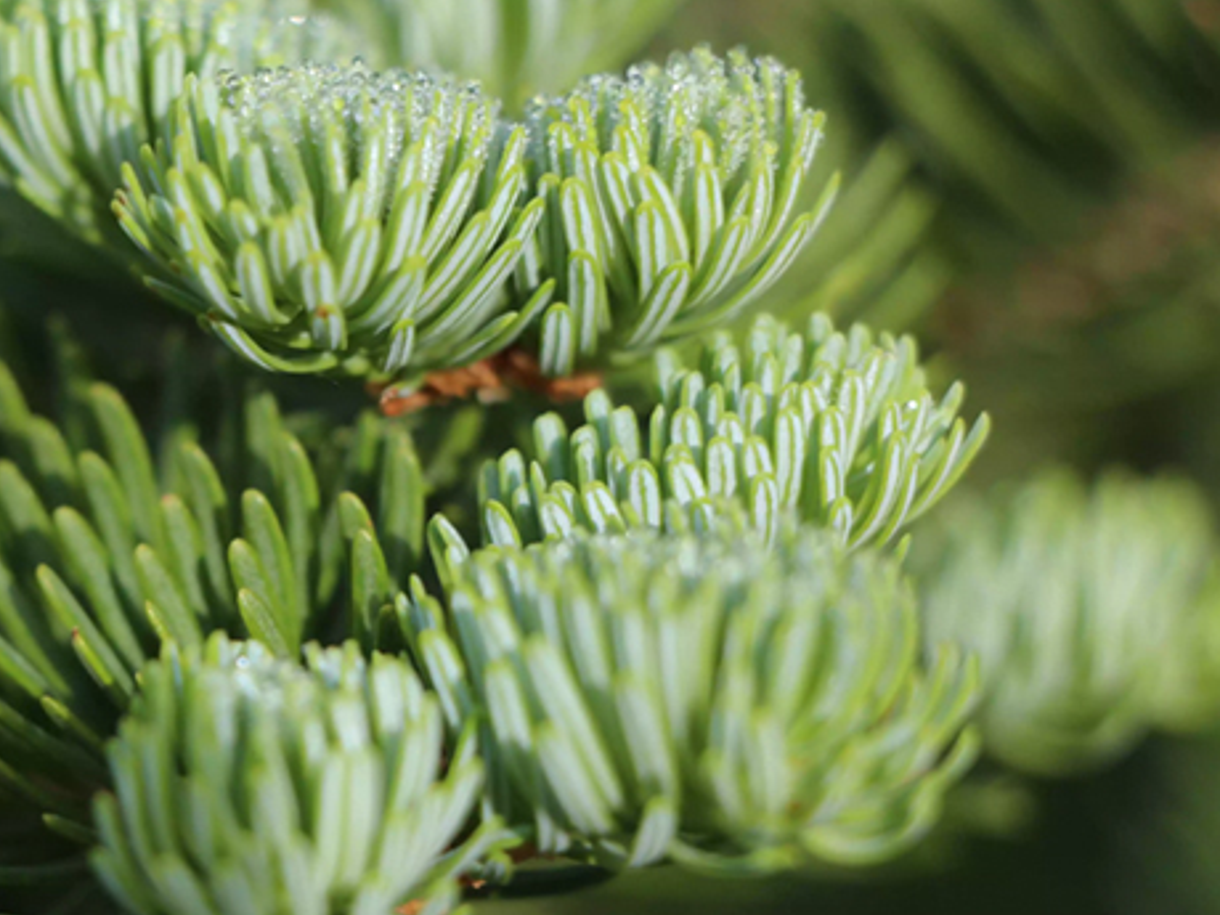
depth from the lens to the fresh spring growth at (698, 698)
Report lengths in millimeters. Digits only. 139
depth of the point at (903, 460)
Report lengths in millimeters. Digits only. 154
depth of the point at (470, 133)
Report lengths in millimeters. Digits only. 156
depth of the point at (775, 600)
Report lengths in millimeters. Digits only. 138
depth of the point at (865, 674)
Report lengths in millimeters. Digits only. 138
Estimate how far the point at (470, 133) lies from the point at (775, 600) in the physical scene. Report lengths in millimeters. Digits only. 42
